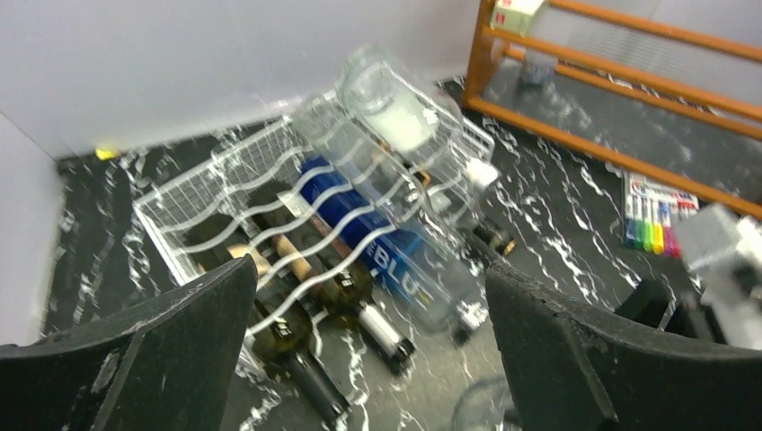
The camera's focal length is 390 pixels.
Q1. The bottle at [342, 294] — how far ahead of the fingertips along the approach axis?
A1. 5.5 in

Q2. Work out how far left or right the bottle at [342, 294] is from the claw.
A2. left: 1.3 in

